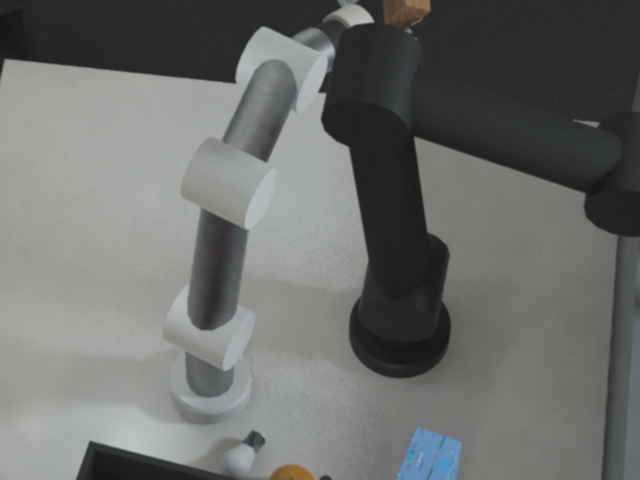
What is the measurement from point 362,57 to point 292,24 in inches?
61.55

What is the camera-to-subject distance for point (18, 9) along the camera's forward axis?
174.95 inches

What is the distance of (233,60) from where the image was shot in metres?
4.75

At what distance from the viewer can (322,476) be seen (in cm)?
363.9

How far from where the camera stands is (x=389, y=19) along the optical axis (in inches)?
147.27

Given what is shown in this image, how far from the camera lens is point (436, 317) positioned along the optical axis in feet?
11.89

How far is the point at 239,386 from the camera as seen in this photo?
145.31 inches

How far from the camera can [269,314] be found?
3790mm

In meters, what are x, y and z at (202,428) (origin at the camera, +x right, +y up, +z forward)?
(-0.158, -0.254, 3.696)

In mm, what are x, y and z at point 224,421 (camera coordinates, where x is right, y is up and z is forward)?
(-129, -245, 3702)

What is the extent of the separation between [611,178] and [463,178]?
2.029 feet

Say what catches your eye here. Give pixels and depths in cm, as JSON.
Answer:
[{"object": "bulb", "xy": [242, 456], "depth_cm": 363.1}]

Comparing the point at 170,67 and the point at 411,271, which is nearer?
the point at 411,271

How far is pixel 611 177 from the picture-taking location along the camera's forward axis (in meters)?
3.31

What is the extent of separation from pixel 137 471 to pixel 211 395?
0.17m

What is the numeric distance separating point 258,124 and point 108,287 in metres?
0.48

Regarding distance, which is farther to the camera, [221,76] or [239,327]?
[221,76]

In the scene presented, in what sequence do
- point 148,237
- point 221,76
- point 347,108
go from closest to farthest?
point 347,108 < point 148,237 < point 221,76
